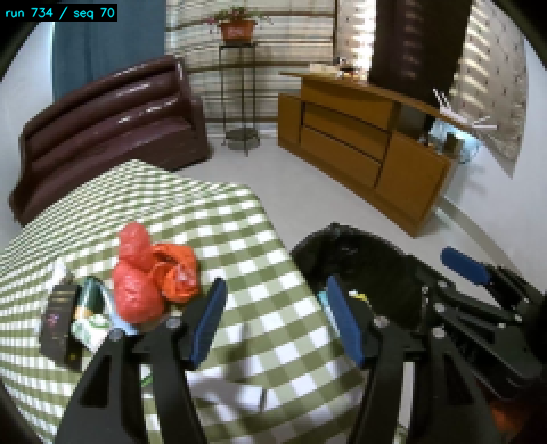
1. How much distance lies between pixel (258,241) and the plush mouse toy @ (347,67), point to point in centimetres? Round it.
~155 centimeters
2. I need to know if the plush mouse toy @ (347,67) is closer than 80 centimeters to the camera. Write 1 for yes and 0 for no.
0
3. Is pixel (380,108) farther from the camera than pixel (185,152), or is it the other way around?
Pixel (185,152)
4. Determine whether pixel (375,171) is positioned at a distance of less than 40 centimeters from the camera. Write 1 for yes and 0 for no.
0
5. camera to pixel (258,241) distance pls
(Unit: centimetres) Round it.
~21 centimeters
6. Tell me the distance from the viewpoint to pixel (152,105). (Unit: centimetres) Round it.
~139 centimeters
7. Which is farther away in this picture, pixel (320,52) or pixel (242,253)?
Pixel (320,52)
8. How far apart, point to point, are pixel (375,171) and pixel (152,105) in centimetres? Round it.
~188 centimeters
